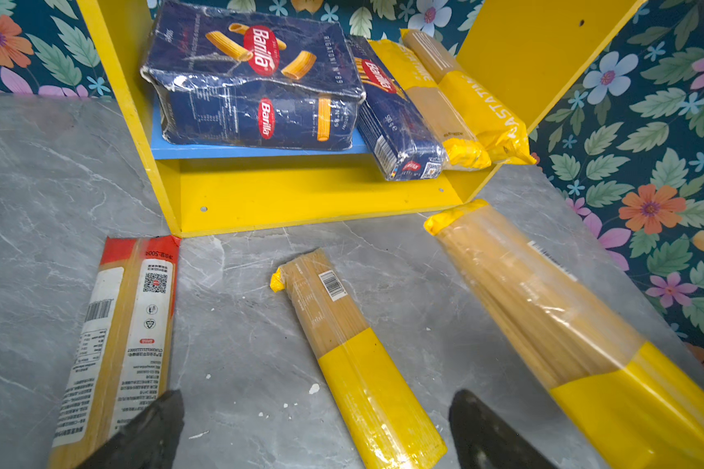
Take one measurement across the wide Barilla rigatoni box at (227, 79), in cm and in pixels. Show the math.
Physical span ≈ 19.4 cm
Endpoints: (141, 67), (364, 99)
Span in pixels = √((364 − 141)² + (99 − 67)²) = 225 px
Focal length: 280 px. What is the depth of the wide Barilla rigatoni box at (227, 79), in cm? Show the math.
Distance = focal length × physical span / span in pixels = 280 × 19.4 / 225 = 24.1 cm
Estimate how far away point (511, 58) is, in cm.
40.6
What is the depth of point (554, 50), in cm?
35.2
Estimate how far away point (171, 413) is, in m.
0.09
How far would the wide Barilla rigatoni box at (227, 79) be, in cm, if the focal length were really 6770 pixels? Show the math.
Distance = focal length × physical span / span in pixels = 6770 × 19.4 / 225 = 583.7 cm
